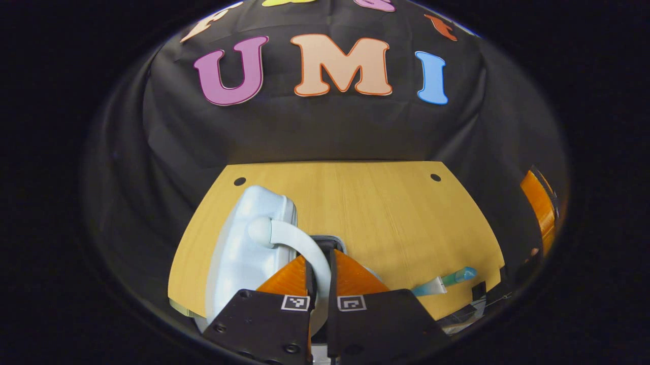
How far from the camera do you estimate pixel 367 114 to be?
20.81 inches

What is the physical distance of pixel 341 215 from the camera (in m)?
0.47

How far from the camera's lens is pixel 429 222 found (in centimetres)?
43.4

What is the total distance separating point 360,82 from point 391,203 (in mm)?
477

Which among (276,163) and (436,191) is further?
(276,163)

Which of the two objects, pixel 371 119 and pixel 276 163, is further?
pixel 276 163

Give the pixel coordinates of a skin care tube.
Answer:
(439,284)

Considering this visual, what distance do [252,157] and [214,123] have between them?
25.0 cm

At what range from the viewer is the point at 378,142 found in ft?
2.04

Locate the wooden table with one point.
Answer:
(386, 213)

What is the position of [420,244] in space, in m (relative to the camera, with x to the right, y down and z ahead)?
(0.276, 0.189, 0.378)

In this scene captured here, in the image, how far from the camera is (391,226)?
1.429 feet

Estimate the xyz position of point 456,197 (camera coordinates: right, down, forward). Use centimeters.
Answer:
(55.1, 5.5, 51.0)

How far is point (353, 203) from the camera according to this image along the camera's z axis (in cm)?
51.1

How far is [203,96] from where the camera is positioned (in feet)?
1.31

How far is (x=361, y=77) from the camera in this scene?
41.6 centimetres

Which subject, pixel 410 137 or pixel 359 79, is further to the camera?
pixel 410 137

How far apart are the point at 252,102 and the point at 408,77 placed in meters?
0.57

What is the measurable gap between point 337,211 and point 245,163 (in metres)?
0.50

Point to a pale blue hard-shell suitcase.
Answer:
(244,248)
